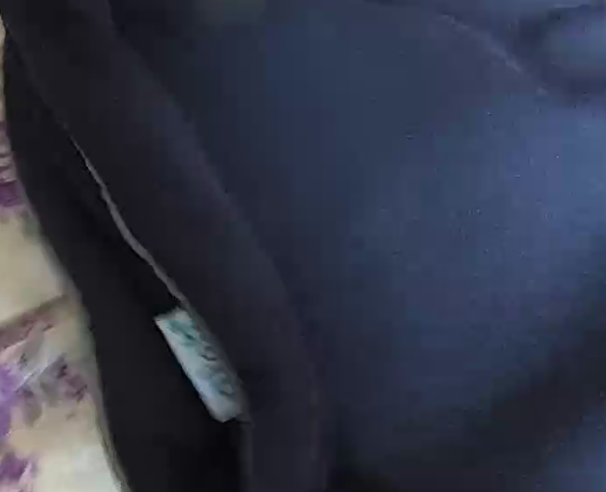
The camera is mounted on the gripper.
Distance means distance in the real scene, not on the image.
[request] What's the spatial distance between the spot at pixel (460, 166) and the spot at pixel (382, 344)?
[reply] 4.5 cm
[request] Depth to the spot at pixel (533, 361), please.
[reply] 11.2 cm
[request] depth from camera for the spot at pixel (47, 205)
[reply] 12.1 cm
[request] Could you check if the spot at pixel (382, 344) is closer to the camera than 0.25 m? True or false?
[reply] true
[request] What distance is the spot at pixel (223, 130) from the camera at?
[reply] 12.6 cm
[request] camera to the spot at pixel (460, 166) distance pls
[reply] 12.1 cm
